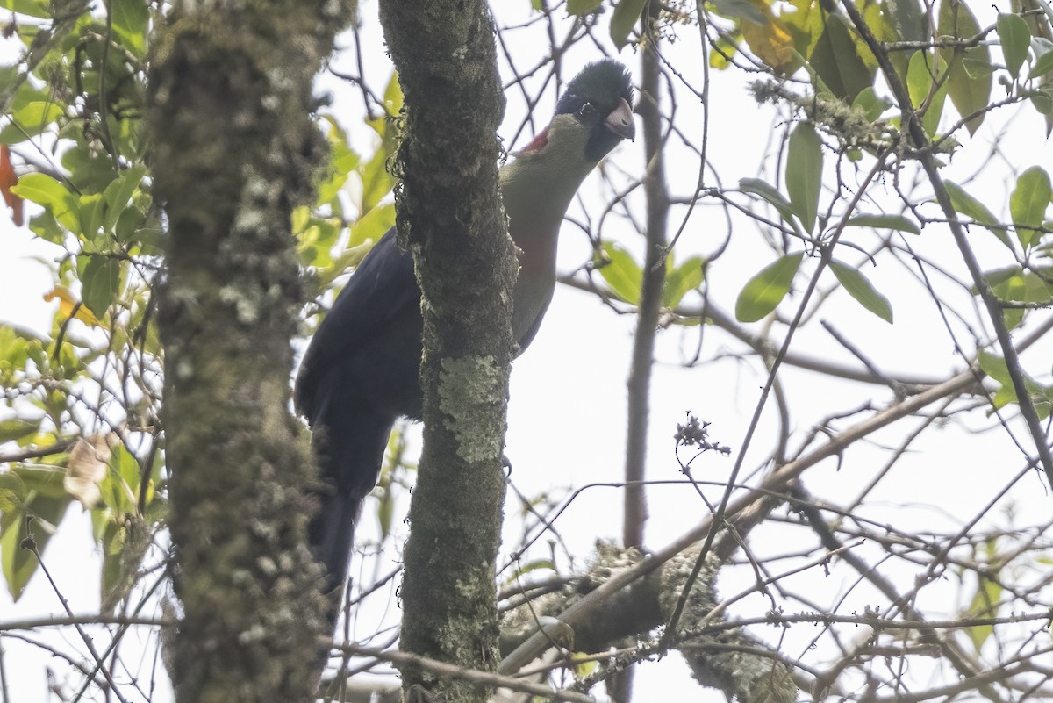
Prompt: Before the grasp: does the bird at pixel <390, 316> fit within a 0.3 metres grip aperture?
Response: Yes.

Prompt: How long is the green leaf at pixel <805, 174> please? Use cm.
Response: 5.9 centimetres.

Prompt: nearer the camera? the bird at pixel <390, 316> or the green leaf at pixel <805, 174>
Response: The green leaf.

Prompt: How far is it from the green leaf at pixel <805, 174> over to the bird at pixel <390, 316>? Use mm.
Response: 348 millimetres.

